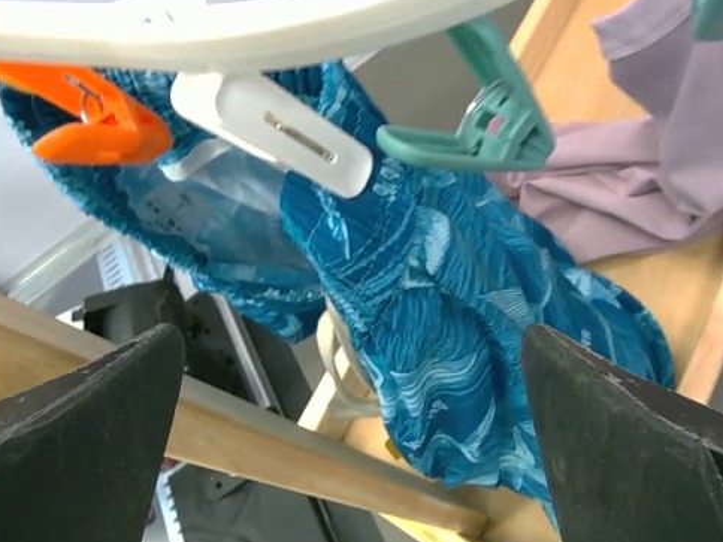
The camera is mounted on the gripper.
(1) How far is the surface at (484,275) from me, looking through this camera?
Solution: 19.4 centimeters or so.
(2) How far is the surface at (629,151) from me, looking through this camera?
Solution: 43.6 centimeters or so.
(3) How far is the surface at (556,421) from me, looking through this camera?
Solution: 12.4 centimeters or so.
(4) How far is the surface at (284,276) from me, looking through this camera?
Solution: 28.4 centimeters or so.
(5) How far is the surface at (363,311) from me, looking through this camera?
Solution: 17.7 centimeters or so.
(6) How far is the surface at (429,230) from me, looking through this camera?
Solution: 17.7 centimeters or so.
